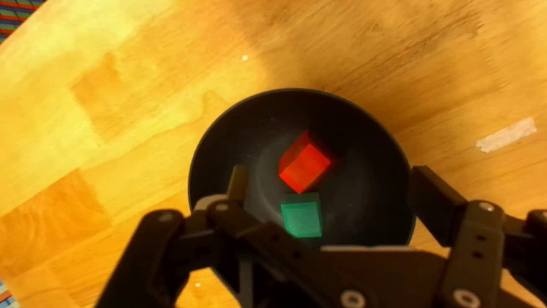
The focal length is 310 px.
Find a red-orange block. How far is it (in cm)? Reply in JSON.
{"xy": [304, 168], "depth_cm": 24.3}
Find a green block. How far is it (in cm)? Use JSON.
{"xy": [302, 219], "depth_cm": 27.0}
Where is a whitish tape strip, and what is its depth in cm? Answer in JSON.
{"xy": [506, 135], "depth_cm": 23.9}
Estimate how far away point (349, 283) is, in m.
0.073
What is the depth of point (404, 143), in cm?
25.8
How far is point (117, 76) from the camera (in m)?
0.303
